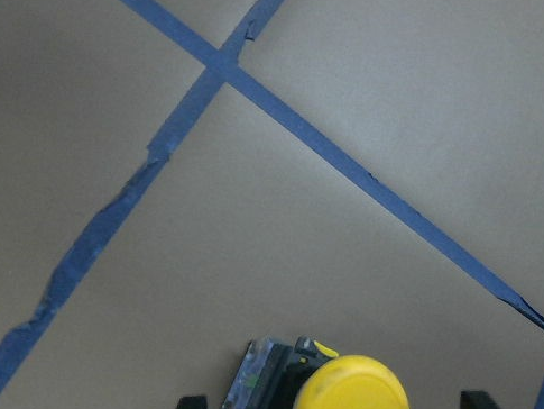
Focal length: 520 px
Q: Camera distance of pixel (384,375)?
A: 6.0 inches
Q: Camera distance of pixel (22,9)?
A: 8.1 inches
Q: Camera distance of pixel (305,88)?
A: 9.8 inches
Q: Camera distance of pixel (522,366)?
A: 10.7 inches
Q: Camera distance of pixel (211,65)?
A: 9.2 inches
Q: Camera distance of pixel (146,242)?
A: 8.2 inches
